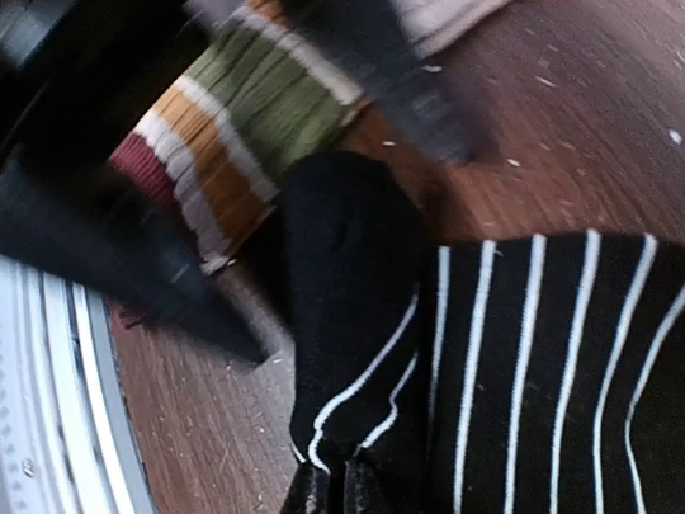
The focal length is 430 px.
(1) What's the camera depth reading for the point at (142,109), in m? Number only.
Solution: 0.114
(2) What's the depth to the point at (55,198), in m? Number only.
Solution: 0.069
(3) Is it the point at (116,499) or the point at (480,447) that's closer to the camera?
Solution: point at (480,447)
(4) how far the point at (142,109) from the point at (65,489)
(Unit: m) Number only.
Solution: 0.171
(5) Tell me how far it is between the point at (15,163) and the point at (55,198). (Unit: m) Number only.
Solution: 0.011
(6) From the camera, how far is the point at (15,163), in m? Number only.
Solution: 0.065
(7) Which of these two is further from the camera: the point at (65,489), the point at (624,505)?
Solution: point at (65,489)
